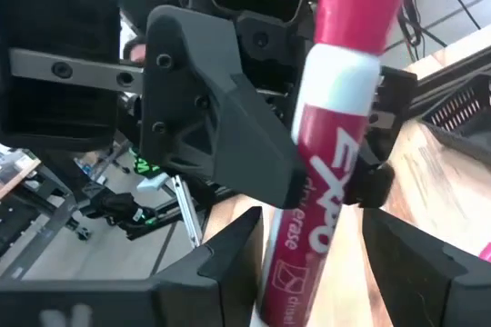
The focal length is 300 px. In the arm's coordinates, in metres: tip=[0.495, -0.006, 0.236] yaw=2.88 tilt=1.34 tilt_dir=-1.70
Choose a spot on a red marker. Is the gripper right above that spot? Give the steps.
Red marker: pixel (353, 21)
Going straight down, the gripper lands at: (313, 214)
Error right in the picture ≈ 0.035 m
Error up in the picture ≈ -0.010 m (as if seen from straight overhead; perspective puts the point's pixel above the landing spot)
Picture right, in the arm's axes = (cos(yaw), sin(yaw)) = (cos(2.88), sin(2.88)) = (-0.966, 0.259)
Picture up, in the arm's axes = (-sin(yaw), cos(yaw)) = (-0.259, -0.966)
Move = error right × picture right + error up × picture up = 0.035 × (-0.966, 0.259) + (-0.010) × (-0.259, -0.966) = (-0.031, 0.019) m
New position = tip + move = (0.495, -0.006) + (-0.031, 0.019) = (0.464, 0.013) m
Distance to move = √((-0.031)² + 0.019²) = 0.036 m
Lined up (within 0.02 m)? 0.036 ≥ 0.02, so no
